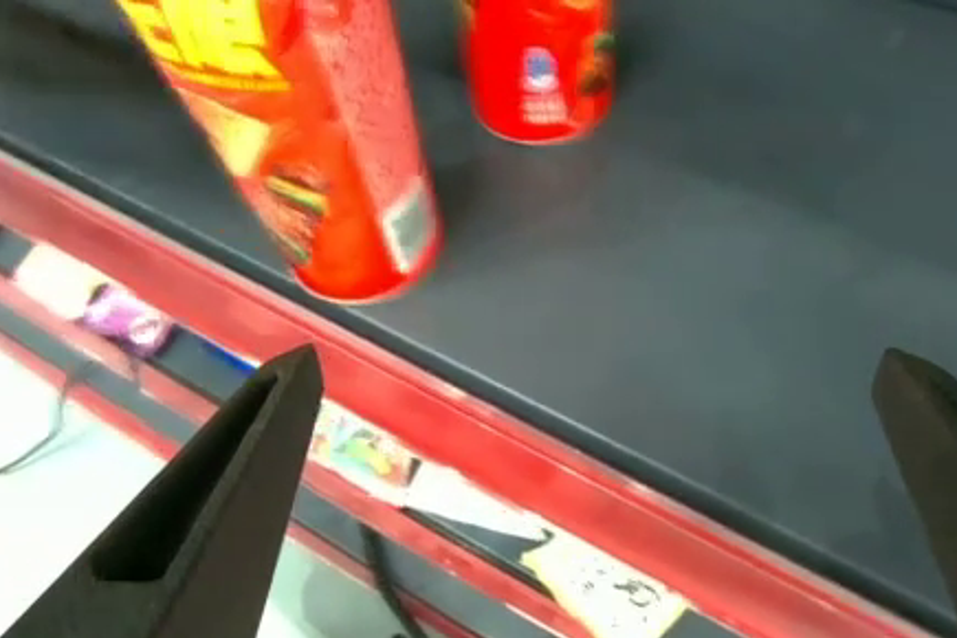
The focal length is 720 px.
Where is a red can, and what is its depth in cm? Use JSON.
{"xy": [537, 42], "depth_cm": 28.0}
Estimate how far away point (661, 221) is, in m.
0.304
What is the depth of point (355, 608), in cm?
113.7
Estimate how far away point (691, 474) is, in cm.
25.1
